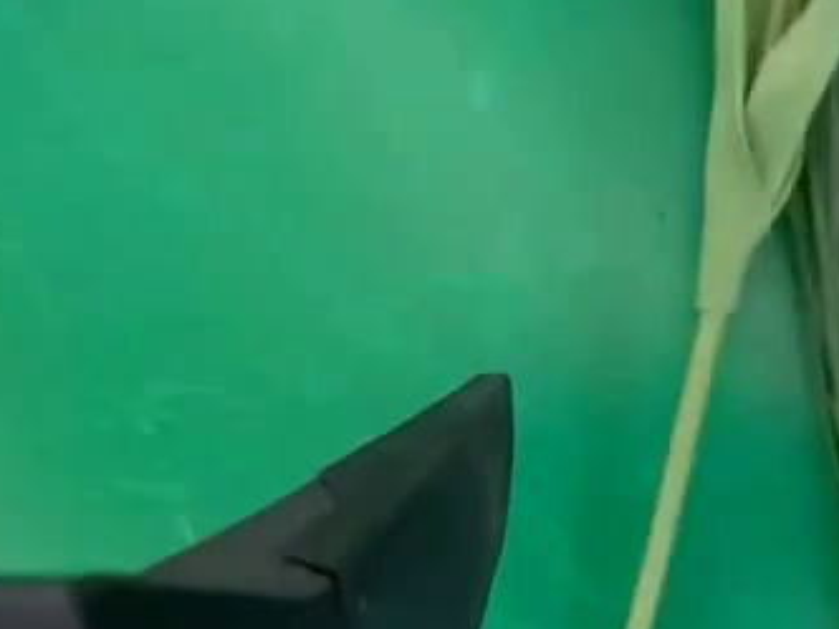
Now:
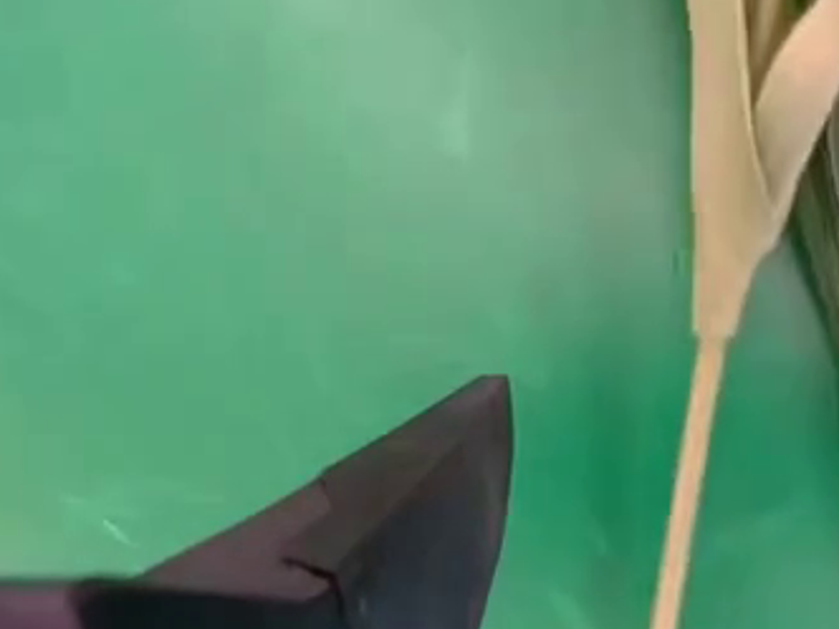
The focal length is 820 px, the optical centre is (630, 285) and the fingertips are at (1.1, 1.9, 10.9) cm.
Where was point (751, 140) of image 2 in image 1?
[742, 126]
